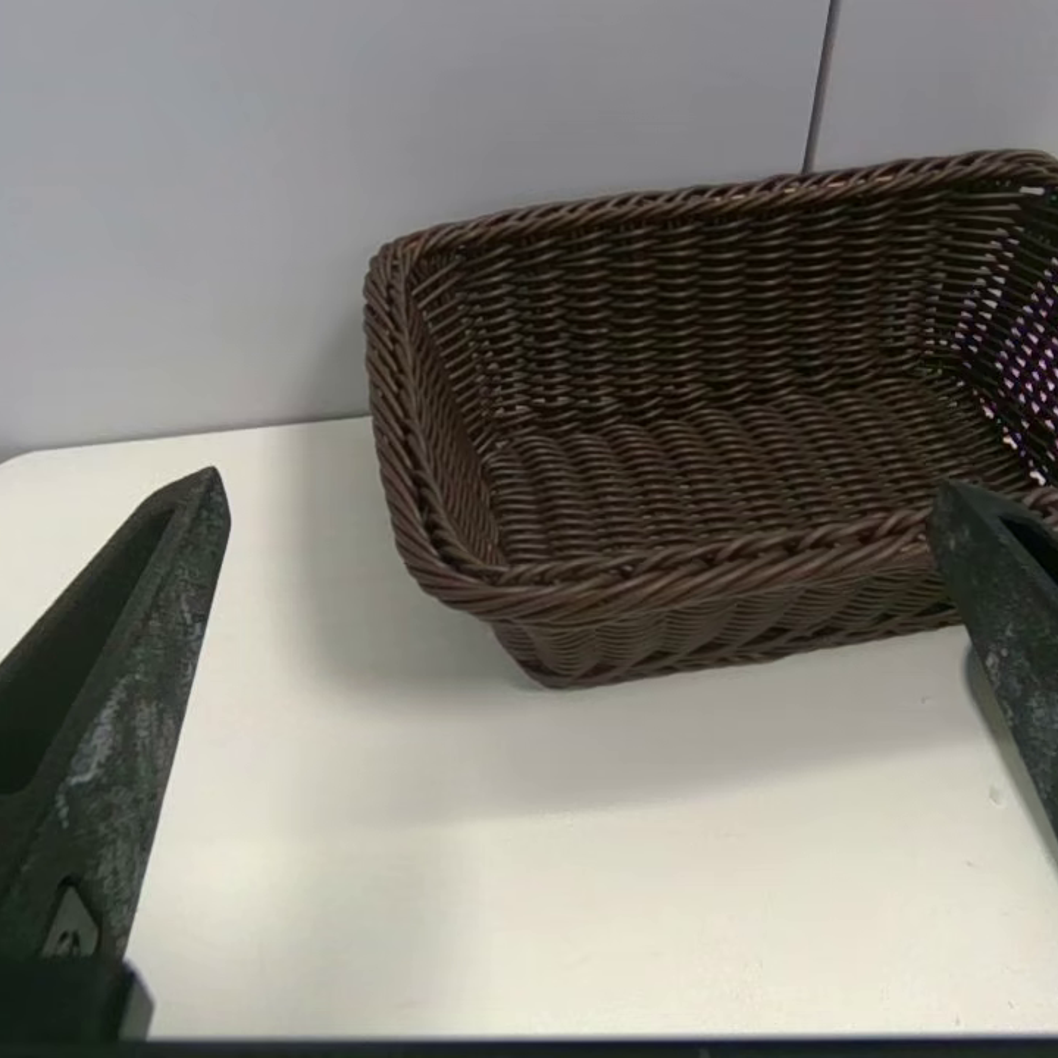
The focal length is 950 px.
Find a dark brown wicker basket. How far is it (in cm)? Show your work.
Position in the image: (855, 412)
Endpoints: (830, 173), (898, 635)
Size in pixels = √((898 − 830)² + (635 − 173)²) = 467 px
Actual size ≈ 19.0 cm
Distance from the camera = focal length × actual size / size in pixels = 950 × 19.0 / 467 = 38.7 cm
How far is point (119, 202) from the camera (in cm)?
38.3
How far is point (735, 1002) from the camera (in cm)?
27.4
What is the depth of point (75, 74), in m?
0.345
